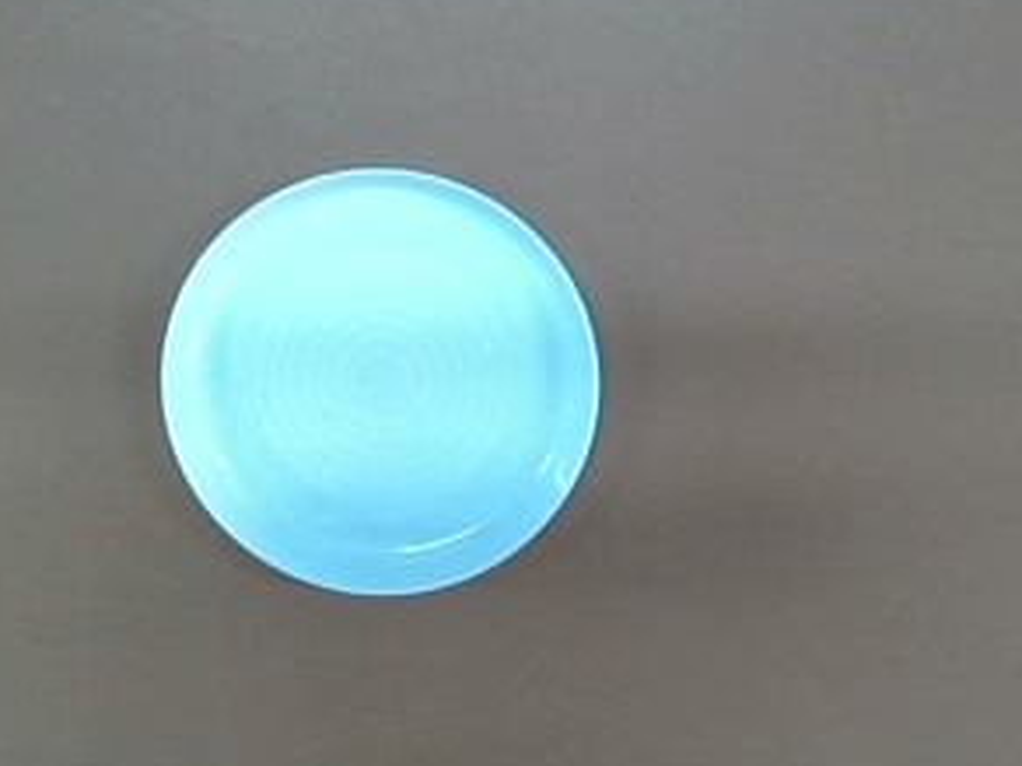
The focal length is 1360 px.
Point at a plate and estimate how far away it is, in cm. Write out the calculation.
Pixel: (379, 369)
Edges: (162, 381), (596, 381)
Apparent size = 596 - 162 = 434 px
True size ≈ 18.6 cm
Distance from the camera = focal length · true size / apparent size = 1360 · 18.6 / 434 = 58.3 cm
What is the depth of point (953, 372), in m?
0.591
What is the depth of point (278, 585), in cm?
61.3
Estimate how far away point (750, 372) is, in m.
0.592
